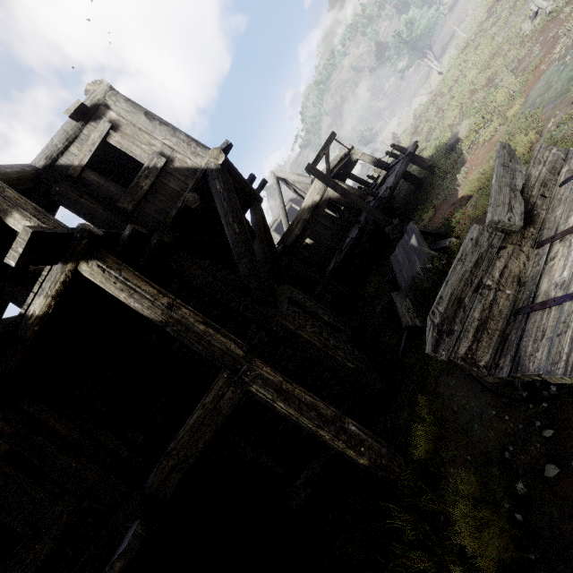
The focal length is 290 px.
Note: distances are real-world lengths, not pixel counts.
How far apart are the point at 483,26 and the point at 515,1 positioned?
10.2 ft

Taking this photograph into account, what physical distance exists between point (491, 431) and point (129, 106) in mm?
7906

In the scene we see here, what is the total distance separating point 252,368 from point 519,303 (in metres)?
2.99

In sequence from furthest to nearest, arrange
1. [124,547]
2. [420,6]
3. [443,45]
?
1. [420,6]
2. [443,45]
3. [124,547]

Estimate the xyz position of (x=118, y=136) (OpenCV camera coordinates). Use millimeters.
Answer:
(-3426, -3061, 5848)

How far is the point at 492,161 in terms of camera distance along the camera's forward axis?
801cm

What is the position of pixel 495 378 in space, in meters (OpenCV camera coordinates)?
(1.80, 0.79, 2.47)

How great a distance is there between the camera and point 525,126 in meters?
7.05

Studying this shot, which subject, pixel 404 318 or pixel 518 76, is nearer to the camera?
pixel 404 318

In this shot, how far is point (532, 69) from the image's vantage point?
8922mm

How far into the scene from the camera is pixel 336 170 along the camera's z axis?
17.0 metres

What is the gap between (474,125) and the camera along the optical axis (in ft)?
36.4

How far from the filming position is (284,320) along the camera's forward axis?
5.97 m

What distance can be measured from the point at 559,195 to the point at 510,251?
88 centimetres

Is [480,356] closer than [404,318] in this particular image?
Yes

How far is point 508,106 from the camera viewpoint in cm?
889

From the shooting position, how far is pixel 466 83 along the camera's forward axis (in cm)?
1678

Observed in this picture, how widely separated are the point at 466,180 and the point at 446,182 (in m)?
1.64

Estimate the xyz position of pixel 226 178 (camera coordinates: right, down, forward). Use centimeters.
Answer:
(-123, -219, 582)

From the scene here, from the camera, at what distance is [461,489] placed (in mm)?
2984

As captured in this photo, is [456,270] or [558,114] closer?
[456,270]

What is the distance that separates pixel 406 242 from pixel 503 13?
17366 millimetres

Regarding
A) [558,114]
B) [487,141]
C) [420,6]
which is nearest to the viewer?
[558,114]
